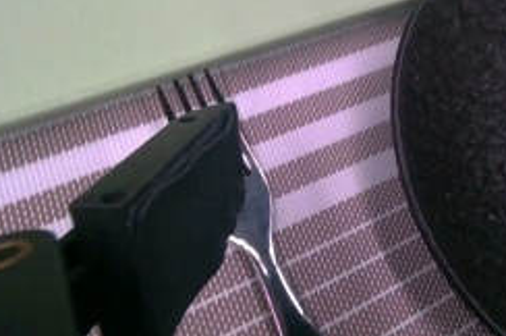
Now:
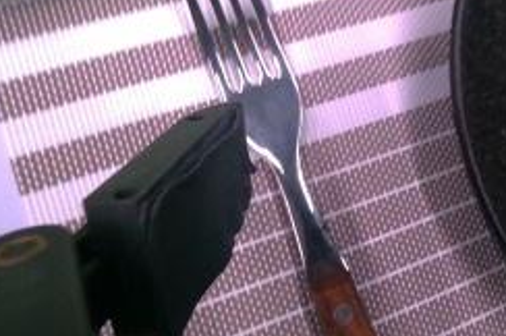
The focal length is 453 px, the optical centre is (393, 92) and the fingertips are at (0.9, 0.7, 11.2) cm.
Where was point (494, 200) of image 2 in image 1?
[448, 255]
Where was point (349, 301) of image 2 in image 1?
out of view
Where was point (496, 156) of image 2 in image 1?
[444, 217]
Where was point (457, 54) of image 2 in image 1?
[398, 134]
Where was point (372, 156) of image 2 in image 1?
[338, 235]
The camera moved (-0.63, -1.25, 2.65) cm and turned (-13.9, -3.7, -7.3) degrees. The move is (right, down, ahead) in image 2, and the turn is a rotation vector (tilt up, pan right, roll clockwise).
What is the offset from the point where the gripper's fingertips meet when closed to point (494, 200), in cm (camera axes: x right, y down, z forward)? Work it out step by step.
In image 1: (448, 255)
Lens distortion: small
With the camera's turn undone = (448, 255) rotated by (13.9, 3.7, 7.3) degrees = (461, 147)
Parallax in y = 147 - 200 = -53 px
Pixels from centre = 147 - 92 = 55 px
Depth = (focal length * move down - pixels from centre * move ahead) / parallax = (453 * (-1.25) - 55 * 2.65) / (-53) = (-566.25 - 145.75) / (-53) = -712 / (-53) = 13.4 cm
Right of the camera = (x - centre x) * depth / focal length = (494 - 393) * 13.4 / 453 = 3.0 cm
Down from the camera = (y - centre y) * depth / focal length = (200 - 92) * 13.4 / 453 = 3.2 cm
From the fingertips = (right, down, depth) - fingertips = (3.0, 3.2, 13.4) - (0.9, 0.7, 11.2) = (2.1, 2.5, 2.2) cm
Between the fingers? no
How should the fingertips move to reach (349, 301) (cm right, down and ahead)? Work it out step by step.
In image 1: out of view, so can't triangulate
Estimated depth ≈ 14.1 cm
Right of the camera = (x - centre x) * depth / focal length = (349 - 393) * 14.1 / 453 = -1.4 cm
Down from the camera = (y - centre y) * depth / focal length = (301 - 92) * 14.1 / 453 = 6.5 cm
From the fingertips = (right, down, depth) - fingertips = (-1.4, 6.5, 14.1) - (0.9, 0.7, 11.2) = (-2.3, 5.8, 2.9) cm
Between the fingers? no
